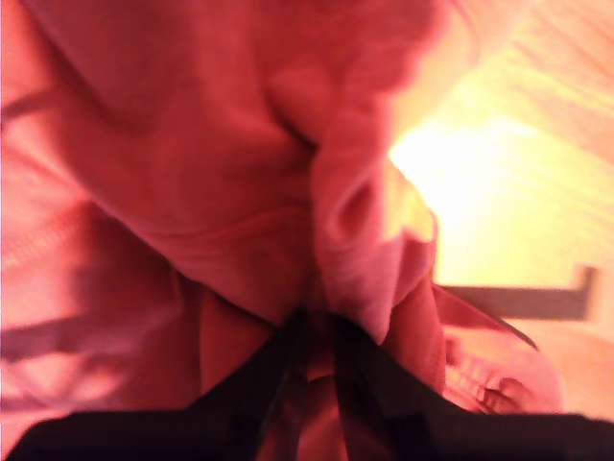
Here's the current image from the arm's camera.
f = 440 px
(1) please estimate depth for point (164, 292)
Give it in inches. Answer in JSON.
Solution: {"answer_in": 5.1}
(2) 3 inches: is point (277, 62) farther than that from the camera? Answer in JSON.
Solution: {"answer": true}
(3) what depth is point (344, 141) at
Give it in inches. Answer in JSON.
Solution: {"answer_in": 4.0}
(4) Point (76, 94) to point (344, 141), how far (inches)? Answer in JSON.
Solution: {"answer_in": 2.7}
